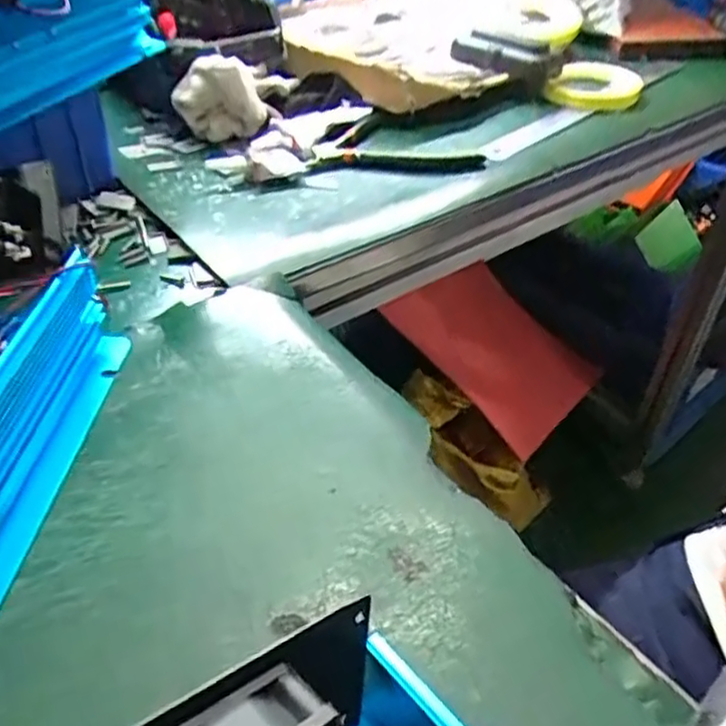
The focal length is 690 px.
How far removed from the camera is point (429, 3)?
2.481 feet

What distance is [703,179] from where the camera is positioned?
1.132 meters

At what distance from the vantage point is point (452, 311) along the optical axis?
1.080m

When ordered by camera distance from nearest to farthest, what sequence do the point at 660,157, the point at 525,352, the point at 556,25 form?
the point at 660,157 → the point at 556,25 → the point at 525,352

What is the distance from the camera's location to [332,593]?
26.8 cm

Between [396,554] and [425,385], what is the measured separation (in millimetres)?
829

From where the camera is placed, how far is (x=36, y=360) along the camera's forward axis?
307 millimetres

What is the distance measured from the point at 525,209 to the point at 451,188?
6.2 centimetres

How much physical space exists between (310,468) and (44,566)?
0.375 ft

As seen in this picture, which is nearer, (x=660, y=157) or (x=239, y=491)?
(x=239, y=491)

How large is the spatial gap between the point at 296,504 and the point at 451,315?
0.809 meters

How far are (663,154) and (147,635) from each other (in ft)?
1.944

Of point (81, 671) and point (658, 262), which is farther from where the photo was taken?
point (658, 262)

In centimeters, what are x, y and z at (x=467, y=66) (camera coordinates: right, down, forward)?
(9.7, -27.5, 63.9)

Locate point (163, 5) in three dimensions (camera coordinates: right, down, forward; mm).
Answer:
(-147, -263, 507)

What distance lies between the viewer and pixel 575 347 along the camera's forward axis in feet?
3.820

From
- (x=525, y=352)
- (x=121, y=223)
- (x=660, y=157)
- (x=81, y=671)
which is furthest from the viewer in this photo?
(x=525, y=352)

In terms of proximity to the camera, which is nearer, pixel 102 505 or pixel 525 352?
pixel 102 505

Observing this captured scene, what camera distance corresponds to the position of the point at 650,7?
2.365 feet

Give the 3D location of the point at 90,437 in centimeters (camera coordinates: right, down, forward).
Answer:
(-12.7, 3.5, 32.1)

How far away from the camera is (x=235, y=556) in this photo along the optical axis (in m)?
0.281

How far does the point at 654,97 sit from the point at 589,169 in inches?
5.32

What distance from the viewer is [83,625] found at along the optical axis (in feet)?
0.833
